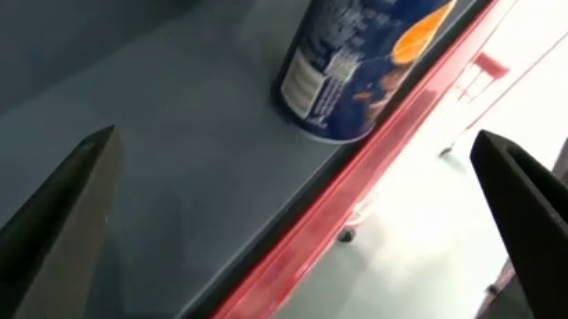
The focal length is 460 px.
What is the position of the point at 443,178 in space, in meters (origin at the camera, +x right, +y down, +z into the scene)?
(0.532, 0.065, 1.541)

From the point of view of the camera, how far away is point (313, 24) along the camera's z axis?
0.226 metres

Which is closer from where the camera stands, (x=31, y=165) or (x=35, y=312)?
(x=35, y=312)

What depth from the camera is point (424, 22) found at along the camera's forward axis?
20.7 cm

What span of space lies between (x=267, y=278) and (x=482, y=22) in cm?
28.4

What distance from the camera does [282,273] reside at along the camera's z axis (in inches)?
9.11

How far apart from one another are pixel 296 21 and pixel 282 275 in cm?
16.9

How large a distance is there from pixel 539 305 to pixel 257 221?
5.44 inches

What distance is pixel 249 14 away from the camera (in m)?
0.300

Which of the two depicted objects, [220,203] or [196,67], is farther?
[196,67]

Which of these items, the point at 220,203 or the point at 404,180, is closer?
the point at 220,203

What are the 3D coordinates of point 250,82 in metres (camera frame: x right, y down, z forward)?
(-0.020, -0.045, 0.268)

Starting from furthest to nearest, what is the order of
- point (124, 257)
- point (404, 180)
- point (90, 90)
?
point (404, 180)
point (90, 90)
point (124, 257)

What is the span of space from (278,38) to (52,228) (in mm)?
228

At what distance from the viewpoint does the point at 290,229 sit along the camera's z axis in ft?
0.752

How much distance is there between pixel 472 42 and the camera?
373 millimetres

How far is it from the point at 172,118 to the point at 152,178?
1.52 inches

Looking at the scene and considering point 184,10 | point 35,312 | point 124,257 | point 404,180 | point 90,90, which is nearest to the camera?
point 35,312

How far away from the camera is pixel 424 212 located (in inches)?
56.80

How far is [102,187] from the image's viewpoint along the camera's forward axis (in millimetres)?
107

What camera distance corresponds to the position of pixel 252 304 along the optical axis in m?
0.215

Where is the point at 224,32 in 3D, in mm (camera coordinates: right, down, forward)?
(-38, -79, 285)

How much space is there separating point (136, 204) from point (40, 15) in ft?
0.450
